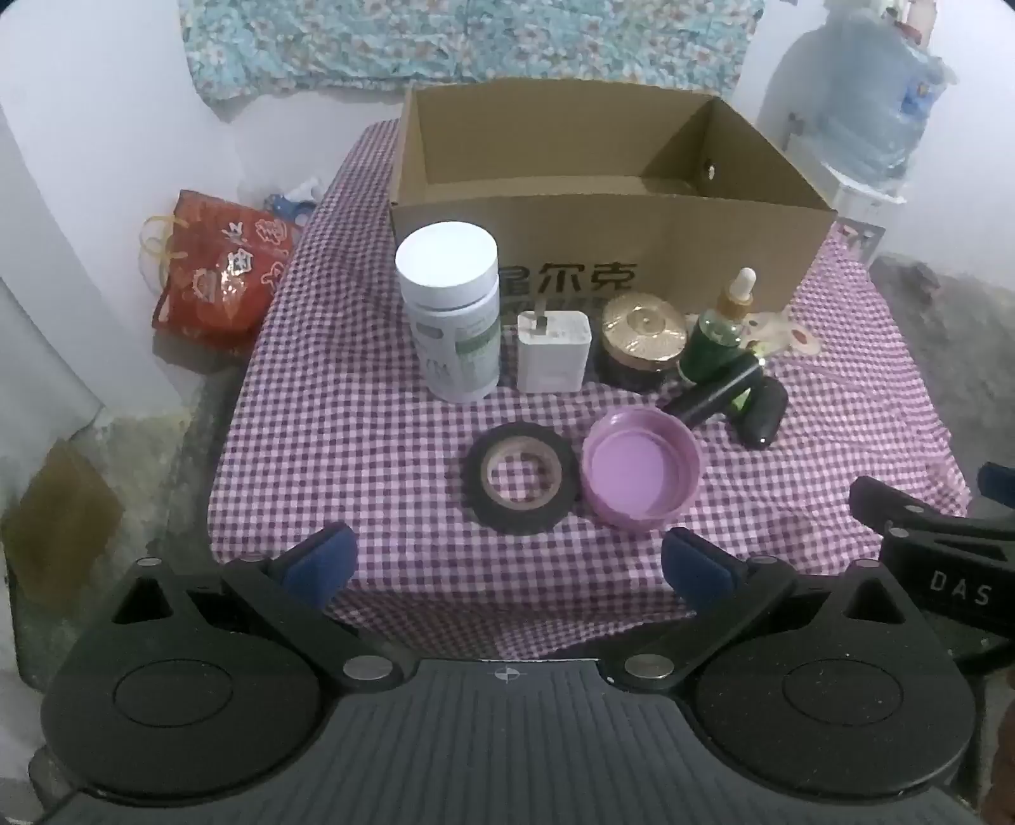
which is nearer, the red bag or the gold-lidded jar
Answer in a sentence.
Weighing the red bag against the gold-lidded jar for camera distance, the nearer is the gold-lidded jar.
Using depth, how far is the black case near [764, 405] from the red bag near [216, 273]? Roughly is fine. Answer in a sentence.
The black case and the red bag are 76 cm apart.
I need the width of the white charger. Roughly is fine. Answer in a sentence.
The real width of the white charger is roughly 4 cm.
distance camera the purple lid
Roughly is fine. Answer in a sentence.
The purple lid lies at roughly 27 cm from the camera.
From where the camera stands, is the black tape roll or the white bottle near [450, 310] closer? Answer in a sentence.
Between the black tape roll and the white bottle near [450, 310], the one more in the foreground is the white bottle.
